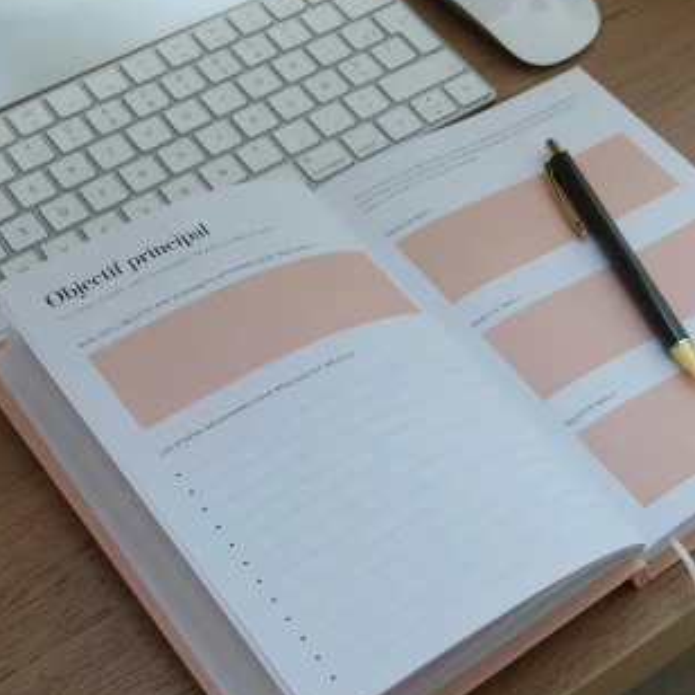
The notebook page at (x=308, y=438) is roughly 4.9 inches across.
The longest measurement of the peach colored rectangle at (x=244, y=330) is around 4.5 inches.
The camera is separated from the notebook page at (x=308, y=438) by 26.4 inches.
